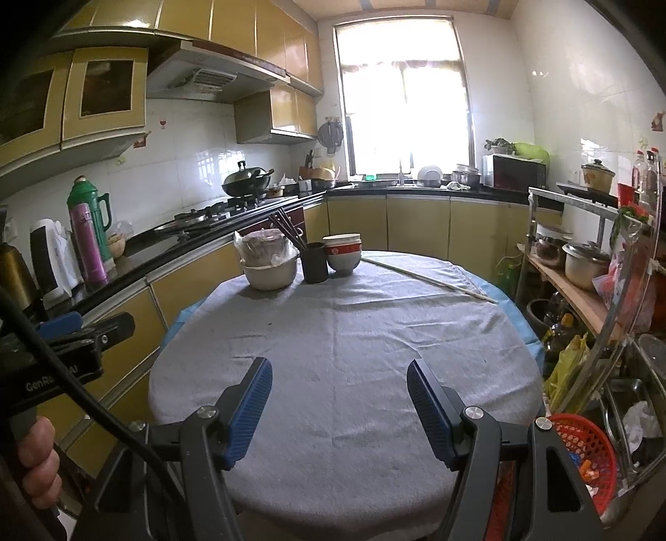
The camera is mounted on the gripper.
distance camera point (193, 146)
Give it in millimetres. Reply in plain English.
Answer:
1183 mm.
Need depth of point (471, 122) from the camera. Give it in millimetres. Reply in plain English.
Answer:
About 1581 mm.
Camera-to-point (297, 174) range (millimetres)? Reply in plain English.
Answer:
Maybe 2241 mm.
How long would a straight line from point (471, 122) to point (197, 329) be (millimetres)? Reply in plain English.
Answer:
About 2361 mm.
